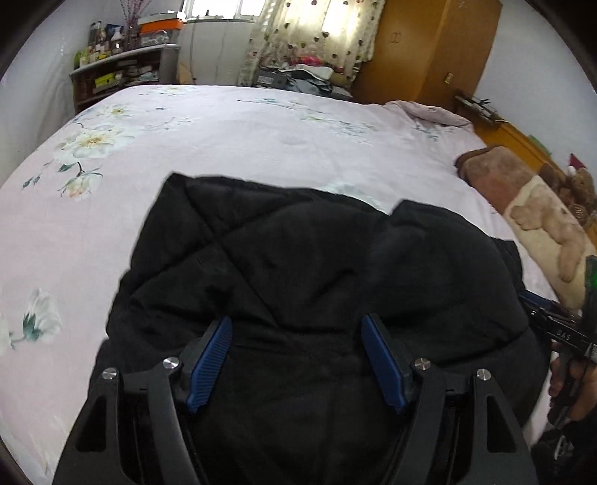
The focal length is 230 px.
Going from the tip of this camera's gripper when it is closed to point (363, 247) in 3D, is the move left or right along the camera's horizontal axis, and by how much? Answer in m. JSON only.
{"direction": "right", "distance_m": 0.047}

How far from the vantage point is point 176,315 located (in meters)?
0.125

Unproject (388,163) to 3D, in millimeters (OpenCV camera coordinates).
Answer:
(230, -228, 495)

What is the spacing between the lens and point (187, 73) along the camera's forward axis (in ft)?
3.699

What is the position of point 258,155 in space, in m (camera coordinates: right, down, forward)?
(-0.063, -0.176, 0.371)

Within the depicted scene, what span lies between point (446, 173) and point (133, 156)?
850 millimetres

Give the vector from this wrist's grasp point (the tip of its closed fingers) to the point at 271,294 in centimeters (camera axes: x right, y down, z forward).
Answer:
(-1.4, -1.2, 0.6)

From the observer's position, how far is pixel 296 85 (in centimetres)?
119.5

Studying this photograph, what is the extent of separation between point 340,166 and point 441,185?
31.8 centimetres

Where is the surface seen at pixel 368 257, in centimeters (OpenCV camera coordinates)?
(5.0, 0.1, 14.9)

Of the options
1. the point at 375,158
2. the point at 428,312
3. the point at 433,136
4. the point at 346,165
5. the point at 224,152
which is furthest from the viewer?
the point at 433,136

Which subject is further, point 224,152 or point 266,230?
point 224,152

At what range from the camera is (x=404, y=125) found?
87.1cm

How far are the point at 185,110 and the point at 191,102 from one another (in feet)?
0.308

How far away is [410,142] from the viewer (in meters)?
0.687

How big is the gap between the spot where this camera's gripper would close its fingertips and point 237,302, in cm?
3.4

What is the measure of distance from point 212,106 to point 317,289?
619mm

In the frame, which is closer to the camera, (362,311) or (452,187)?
(362,311)

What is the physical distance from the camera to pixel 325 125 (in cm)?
57.7

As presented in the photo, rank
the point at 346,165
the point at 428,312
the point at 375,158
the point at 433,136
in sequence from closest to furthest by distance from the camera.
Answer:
1. the point at 428,312
2. the point at 346,165
3. the point at 375,158
4. the point at 433,136

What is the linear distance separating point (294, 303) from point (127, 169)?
12.91 inches

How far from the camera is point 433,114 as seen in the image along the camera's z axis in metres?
0.830

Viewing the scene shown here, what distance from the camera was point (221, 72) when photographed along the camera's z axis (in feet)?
4.132

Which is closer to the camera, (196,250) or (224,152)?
(196,250)

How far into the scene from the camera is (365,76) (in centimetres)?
134.1

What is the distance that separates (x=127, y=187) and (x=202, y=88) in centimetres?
74.4
